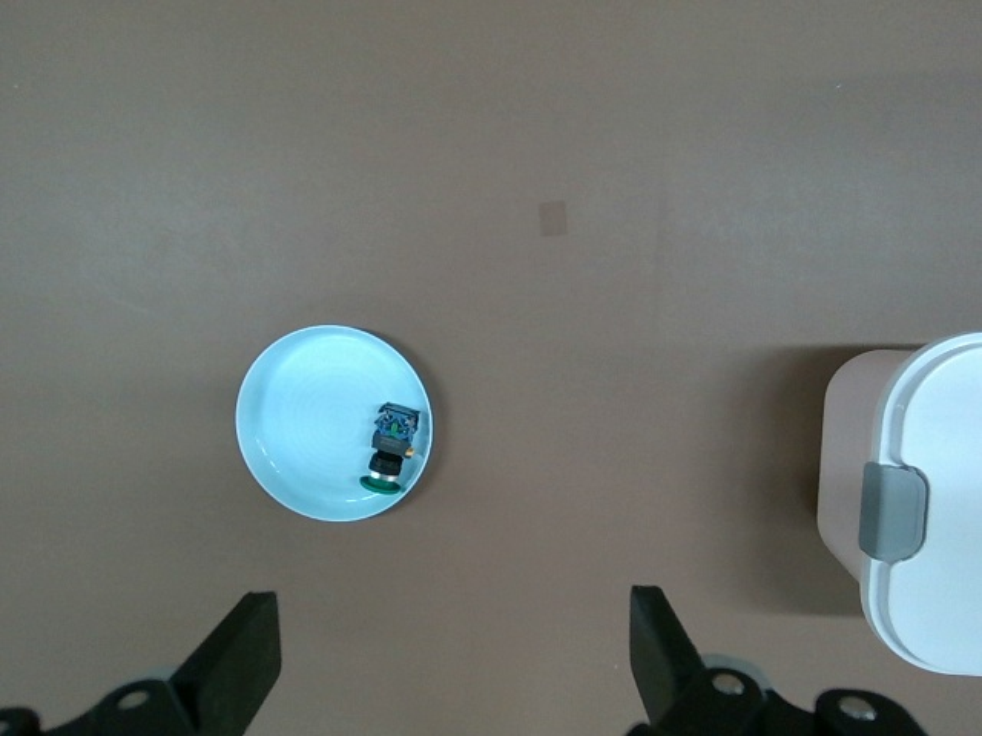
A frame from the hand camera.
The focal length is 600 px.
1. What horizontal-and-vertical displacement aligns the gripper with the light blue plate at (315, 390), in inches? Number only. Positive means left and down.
[6, -1]
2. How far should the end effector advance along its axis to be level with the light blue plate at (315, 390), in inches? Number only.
16
